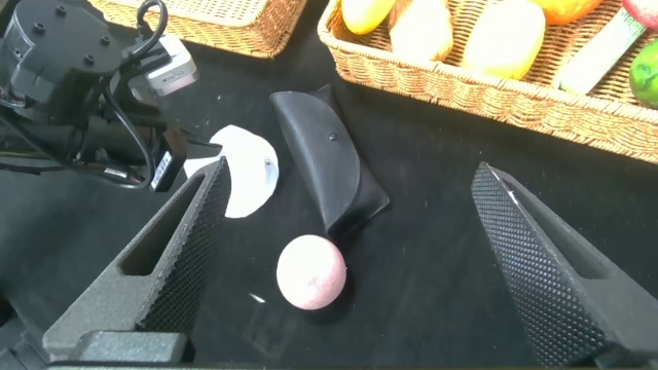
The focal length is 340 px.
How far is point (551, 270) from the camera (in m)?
0.089
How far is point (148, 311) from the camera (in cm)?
7.9
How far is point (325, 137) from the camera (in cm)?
34.8
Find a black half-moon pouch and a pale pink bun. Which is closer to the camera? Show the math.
Black half-moon pouch: pixel (324, 154), depth ~ 34.0 cm
Pale pink bun: pixel (312, 271), depth ~ 30.5 cm
Comparison: 30.5 < 34.0
Closer to the camera: pale pink bun
